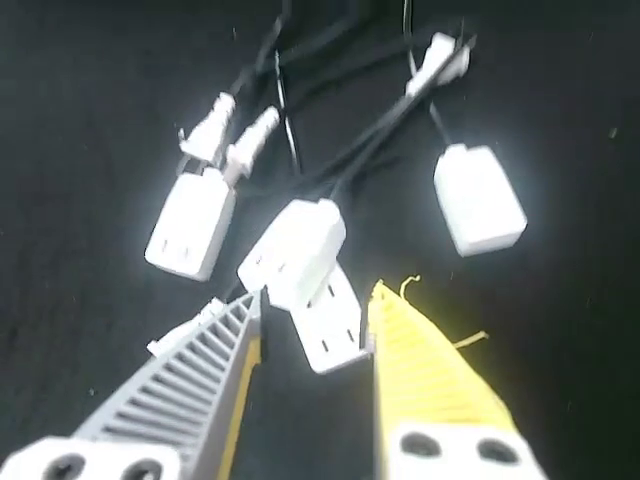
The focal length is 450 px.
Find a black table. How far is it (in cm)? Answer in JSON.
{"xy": [81, 120], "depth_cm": 29.2}
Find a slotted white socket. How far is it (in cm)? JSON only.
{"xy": [332, 324], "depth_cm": 20.4}
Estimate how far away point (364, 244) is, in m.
0.239
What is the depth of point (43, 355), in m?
0.235
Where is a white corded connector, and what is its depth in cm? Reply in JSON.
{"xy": [295, 251], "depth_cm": 20.1}
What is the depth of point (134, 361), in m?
0.228
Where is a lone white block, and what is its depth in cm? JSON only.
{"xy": [480, 200], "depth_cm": 22.0}
